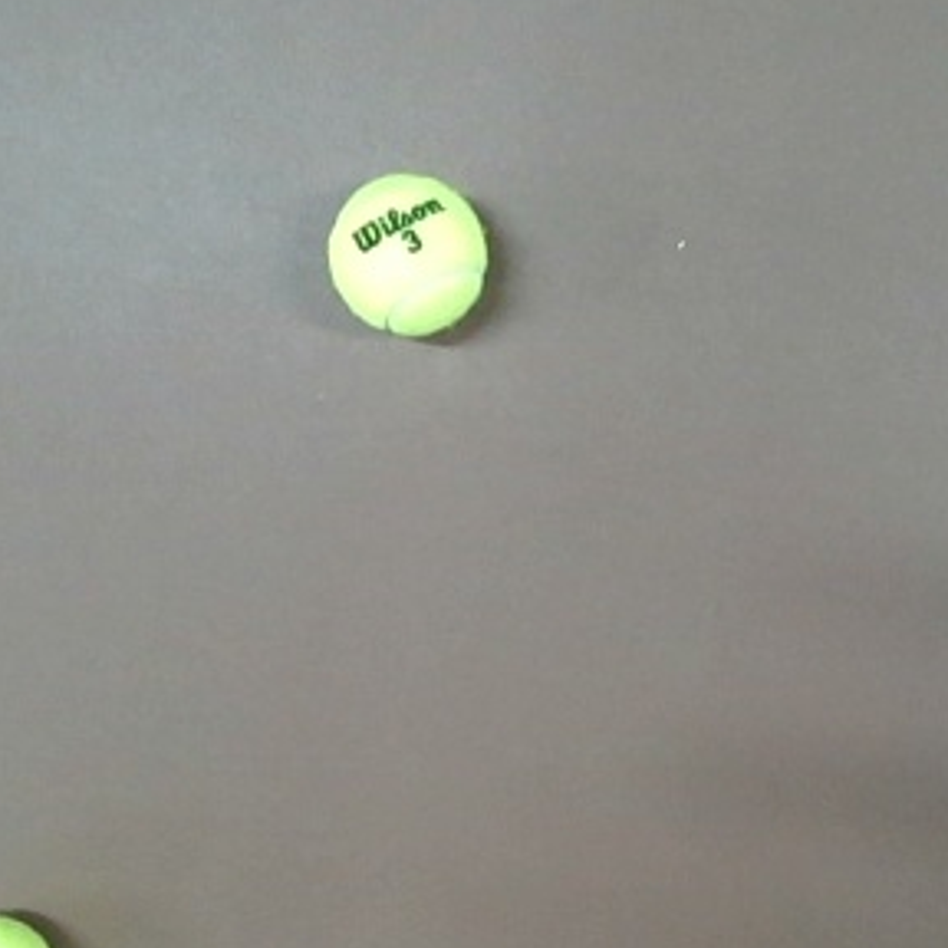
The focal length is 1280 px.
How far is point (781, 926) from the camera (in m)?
0.66
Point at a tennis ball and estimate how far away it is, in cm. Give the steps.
Position in the image: (409, 241)
Endpoints: (408, 176), (408, 334)
Span in the image = 334 - 176 = 158 px
Physical span ~ 6.6 cm
Depth = focal length * physical span / span in the image = 1280 * 6.6 / 158 = 53.5 cm
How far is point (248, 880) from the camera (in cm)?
66.9
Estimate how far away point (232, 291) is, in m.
0.61
